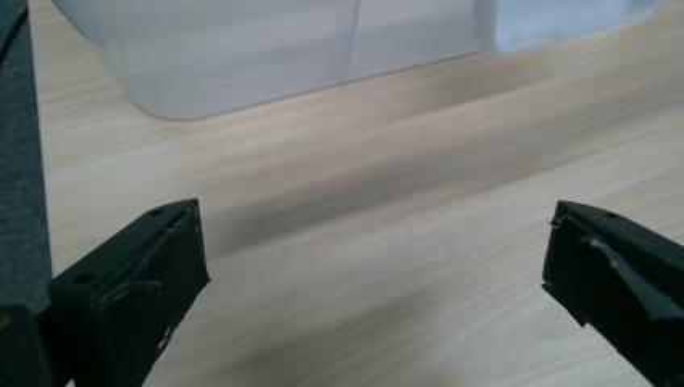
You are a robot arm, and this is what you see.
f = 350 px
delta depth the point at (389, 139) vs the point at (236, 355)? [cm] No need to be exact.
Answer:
4
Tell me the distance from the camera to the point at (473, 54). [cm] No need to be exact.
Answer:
18
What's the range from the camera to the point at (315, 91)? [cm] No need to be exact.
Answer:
16
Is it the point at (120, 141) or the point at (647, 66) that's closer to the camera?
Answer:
point at (120, 141)
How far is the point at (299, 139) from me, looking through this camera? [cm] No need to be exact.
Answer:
15
